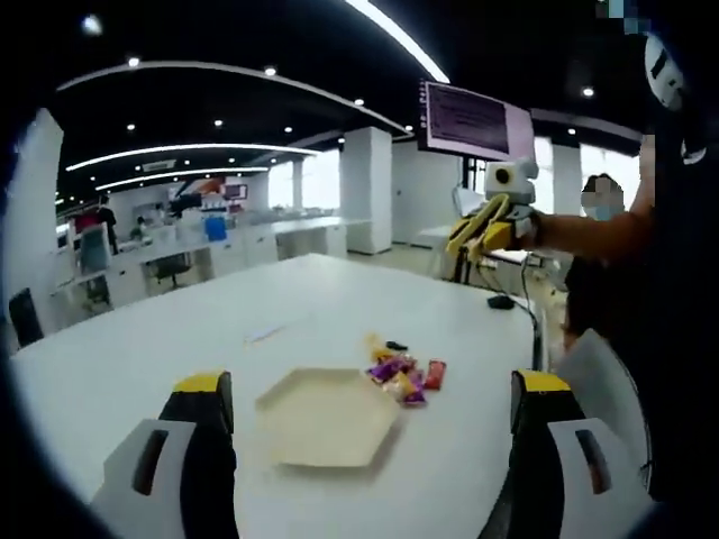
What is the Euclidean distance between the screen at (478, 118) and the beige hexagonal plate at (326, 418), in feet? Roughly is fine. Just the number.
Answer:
4
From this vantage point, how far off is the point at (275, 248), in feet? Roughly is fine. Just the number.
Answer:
9
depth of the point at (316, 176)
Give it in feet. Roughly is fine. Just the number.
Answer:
18
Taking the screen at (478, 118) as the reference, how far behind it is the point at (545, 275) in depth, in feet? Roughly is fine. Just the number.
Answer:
8
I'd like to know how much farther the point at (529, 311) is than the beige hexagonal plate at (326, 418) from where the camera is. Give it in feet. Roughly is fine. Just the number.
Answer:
1
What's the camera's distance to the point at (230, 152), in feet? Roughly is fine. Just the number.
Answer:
16
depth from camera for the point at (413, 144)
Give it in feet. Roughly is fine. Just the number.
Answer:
15
